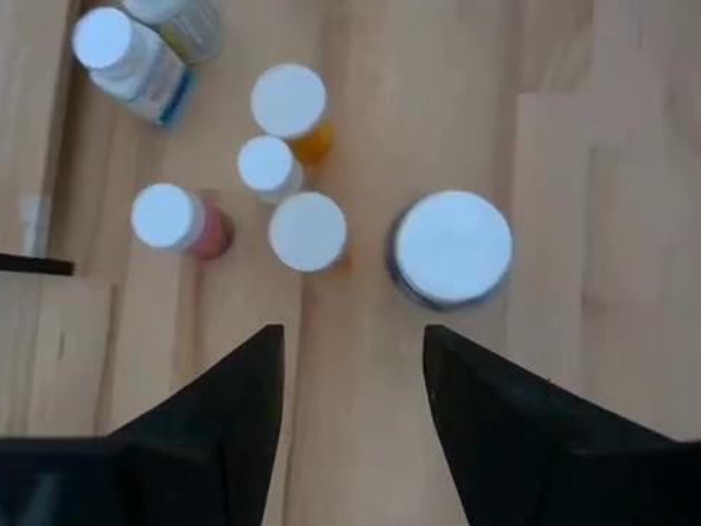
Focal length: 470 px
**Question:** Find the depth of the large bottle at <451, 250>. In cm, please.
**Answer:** Estimated at 21.0 cm.

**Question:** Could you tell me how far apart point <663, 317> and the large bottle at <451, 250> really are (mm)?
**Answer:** Straight line: 188 mm.

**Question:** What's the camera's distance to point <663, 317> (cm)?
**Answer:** Depth: 31.1 cm.

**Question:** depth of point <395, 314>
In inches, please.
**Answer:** 12.6 in or so.

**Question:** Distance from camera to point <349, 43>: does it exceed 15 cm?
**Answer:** yes

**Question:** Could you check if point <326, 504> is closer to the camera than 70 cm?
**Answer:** yes

